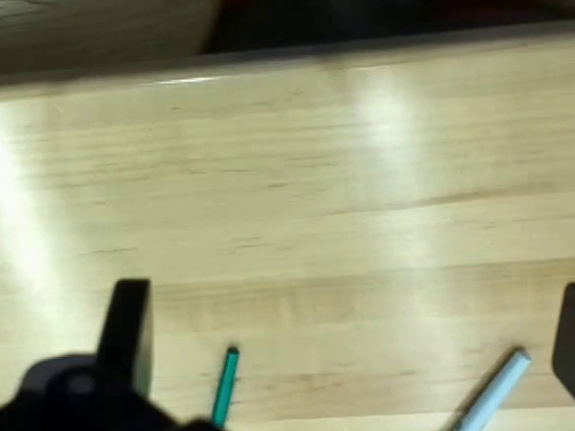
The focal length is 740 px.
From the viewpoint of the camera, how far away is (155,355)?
364mm

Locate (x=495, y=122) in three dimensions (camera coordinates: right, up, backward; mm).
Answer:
(88, 40, -328)

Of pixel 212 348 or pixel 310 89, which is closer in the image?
pixel 310 89

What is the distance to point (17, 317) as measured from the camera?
0.358 metres

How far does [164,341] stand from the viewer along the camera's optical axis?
0.361m

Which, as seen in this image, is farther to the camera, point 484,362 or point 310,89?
point 484,362

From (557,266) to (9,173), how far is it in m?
0.254

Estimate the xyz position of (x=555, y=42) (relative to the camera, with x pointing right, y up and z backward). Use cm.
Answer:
(10.9, 7.1, -31.9)

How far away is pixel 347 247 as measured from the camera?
1.136ft

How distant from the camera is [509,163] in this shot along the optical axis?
0.334 metres

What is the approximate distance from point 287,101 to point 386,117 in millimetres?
43

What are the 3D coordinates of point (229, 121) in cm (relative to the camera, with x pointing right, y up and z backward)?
(-2.6, 4.2, -32.9)

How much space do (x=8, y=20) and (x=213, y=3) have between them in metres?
0.186

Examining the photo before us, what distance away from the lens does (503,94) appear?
12.80 inches

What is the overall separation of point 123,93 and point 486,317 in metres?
0.197

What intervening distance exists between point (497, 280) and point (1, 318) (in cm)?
23.9

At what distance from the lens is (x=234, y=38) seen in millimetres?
1205

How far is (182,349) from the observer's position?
362mm

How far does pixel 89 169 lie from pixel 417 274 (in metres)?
0.159

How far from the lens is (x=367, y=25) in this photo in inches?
47.21
